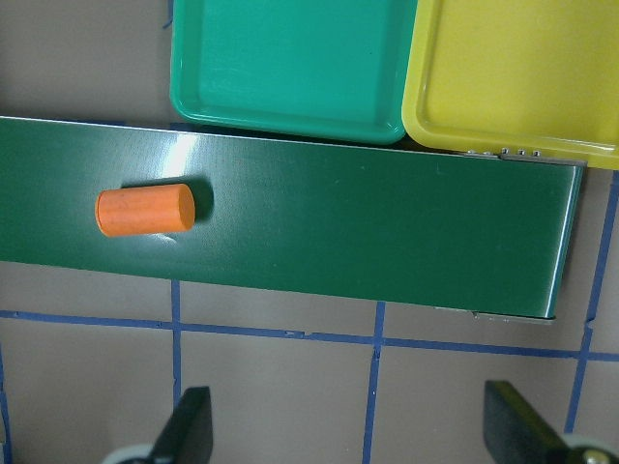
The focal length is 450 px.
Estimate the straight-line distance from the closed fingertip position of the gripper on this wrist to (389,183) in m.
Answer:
0.292

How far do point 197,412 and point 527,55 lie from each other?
47.5cm

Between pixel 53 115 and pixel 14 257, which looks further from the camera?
pixel 53 115

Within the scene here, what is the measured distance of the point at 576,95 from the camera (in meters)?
0.461

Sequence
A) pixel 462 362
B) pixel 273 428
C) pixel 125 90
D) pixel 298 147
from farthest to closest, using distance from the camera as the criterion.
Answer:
pixel 273 428 > pixel 462 362 > pixel 125 90 > pixel 298 147

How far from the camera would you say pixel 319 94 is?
481 millimetres

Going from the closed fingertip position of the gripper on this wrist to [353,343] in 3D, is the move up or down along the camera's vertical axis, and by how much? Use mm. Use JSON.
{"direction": "down", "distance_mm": 76}

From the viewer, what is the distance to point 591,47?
1.480 feet

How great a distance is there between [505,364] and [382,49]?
1.262ft

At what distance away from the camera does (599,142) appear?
1.532 feet

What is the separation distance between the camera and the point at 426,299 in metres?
0.443

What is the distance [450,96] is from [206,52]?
0.861 ft

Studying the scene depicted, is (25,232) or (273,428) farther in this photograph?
(273,428)

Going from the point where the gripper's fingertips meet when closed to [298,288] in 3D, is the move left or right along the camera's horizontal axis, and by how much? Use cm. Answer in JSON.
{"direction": "left", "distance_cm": 2.5}

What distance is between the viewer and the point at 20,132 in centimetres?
44.2

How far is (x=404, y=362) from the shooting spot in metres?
0.539

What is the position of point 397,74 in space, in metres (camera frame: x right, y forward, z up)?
(0.090, 0.469, 0.164)

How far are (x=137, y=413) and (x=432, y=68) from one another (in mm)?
549

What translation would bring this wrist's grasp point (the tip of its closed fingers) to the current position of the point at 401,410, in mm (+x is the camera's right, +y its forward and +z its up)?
(99, 393, -162)

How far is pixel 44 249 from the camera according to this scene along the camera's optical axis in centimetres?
46.5

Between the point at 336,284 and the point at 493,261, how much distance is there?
15.3 cm

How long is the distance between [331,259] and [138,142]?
8.61 inches

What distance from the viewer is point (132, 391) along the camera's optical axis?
0.576m

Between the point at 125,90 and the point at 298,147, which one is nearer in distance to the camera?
the point at 298,147

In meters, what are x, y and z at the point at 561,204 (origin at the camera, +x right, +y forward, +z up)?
(0.232, 0.418, 0.026)

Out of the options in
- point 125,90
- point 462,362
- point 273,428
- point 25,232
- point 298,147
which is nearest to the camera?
point 298,147

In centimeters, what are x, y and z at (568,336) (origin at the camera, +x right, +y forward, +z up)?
(29.6, 51.8, -12.1)
